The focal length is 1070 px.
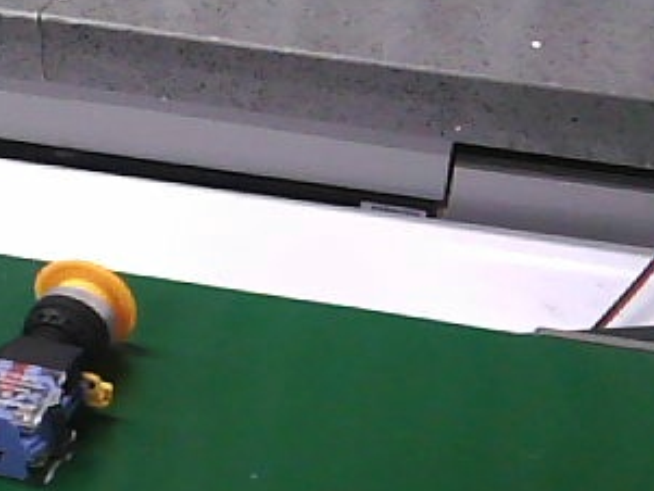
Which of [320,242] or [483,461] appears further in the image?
[320,242]

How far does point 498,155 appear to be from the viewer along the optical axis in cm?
60.0

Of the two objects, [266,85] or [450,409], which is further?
[266,85]

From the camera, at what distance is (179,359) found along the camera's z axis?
0.394 m

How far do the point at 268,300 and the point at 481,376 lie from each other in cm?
9.0

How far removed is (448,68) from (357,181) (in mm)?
95

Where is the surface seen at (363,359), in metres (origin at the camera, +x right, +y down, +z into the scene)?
(0.014, 0.043, 0.401)

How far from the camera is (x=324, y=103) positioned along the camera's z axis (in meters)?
0.570

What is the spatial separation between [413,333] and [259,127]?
8.97 inches

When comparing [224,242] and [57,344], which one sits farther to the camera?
[224,242]

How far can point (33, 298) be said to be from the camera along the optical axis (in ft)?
1.372

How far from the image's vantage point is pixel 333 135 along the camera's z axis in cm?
60.5

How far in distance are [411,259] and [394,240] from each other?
20mm

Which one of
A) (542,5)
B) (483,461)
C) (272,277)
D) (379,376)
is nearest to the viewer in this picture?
(483,461)

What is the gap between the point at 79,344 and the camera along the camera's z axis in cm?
36.8

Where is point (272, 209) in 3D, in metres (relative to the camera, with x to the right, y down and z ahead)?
(-0.031, -0.020, 0.606)

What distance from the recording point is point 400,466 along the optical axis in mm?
357

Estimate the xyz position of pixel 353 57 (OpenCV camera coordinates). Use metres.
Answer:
(0.013, -0.097, 0.559)

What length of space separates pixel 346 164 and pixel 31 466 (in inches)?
12.58

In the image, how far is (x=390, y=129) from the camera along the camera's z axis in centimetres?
57.3

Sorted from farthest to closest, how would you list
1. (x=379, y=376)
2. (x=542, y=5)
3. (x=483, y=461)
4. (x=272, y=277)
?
1. (x=542, y=5)
2. (x=272, y=277)
3. (x=379, y=376)
4. (x=483, y=461)

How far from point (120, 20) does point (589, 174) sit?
0.875 ft

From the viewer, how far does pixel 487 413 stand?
0.381 meters
